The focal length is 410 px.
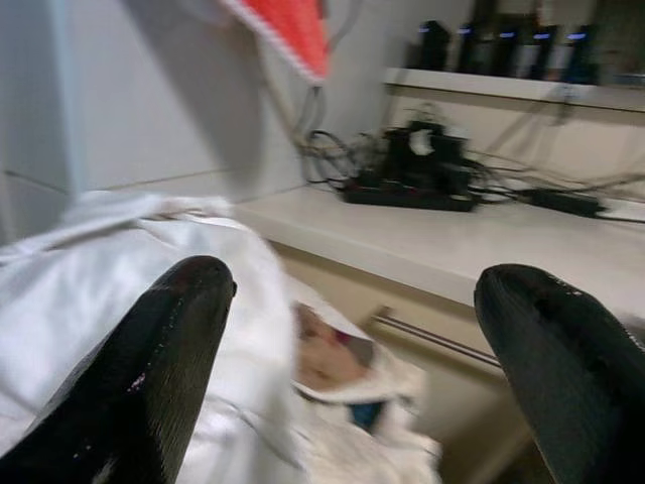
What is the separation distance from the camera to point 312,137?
0.76 metres

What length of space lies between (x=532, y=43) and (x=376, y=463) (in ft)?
3.04

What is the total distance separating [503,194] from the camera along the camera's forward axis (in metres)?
0.83

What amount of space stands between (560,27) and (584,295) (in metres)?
1.01

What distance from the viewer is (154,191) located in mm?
471

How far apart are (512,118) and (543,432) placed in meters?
0.90

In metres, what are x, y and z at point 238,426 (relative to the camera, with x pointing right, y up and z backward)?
(-0.045, -0.100, -0.216)

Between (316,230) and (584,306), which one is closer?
(584,306)

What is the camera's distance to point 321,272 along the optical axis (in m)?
0.57

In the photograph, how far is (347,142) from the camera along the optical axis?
0.86 metres

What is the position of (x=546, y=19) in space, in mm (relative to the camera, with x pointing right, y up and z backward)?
(473, 460, -859)

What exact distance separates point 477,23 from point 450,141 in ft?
1.06

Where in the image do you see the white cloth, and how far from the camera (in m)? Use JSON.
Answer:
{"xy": [122, 271], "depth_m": 0.239}

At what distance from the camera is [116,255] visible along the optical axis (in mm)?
247

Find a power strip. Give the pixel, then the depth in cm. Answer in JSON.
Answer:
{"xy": [413, 171], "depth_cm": 76.8}

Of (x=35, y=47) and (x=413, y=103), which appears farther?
(x=413, y=103)

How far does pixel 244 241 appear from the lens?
0.967 ft

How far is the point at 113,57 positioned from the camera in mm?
381
